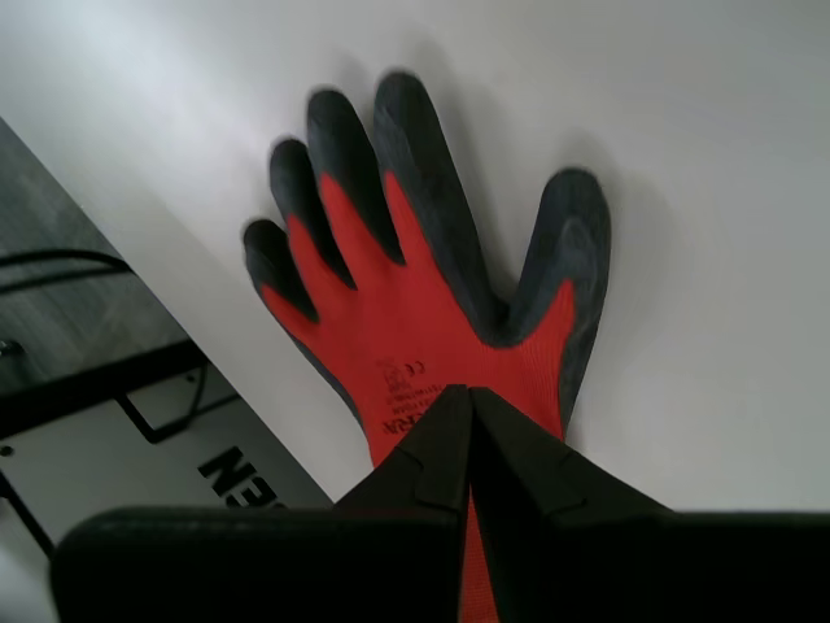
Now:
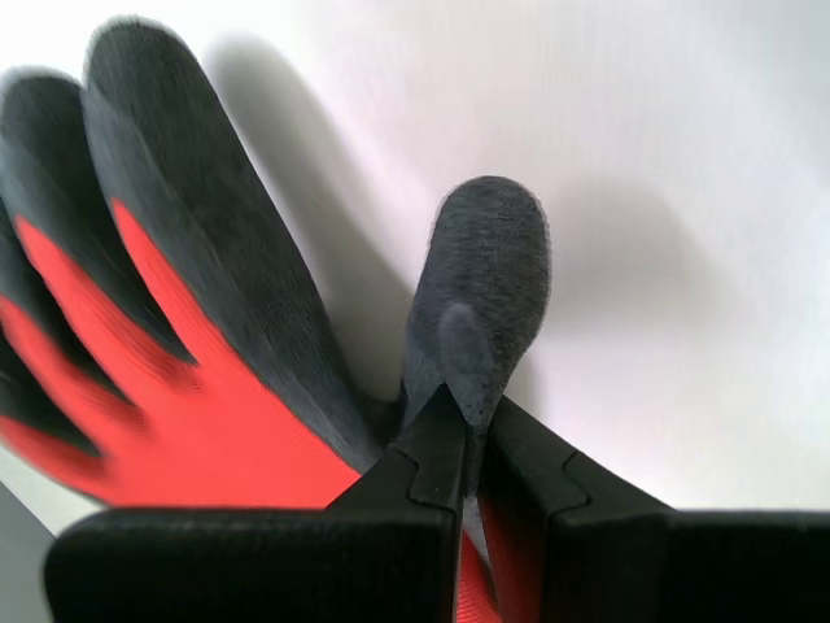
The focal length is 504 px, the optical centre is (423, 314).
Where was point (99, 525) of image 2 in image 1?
on the gripper
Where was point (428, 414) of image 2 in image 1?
on the gripper
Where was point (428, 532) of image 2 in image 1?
on the gripper
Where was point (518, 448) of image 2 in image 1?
on the gripper
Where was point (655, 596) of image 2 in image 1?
on the gripper
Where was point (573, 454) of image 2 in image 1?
on the gripper
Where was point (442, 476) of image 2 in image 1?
on the gripper
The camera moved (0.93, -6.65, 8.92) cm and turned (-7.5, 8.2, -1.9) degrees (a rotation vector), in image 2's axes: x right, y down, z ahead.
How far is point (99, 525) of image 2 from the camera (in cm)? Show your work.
Match in image 1: it moves with the camera, so can't triangulate
Depth by eye ≈ 3.4 cm
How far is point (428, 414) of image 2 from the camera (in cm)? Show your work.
Match in image 1: it moves with the camera, so can't triangulate
Depth by eye ≈ 8.7 cm
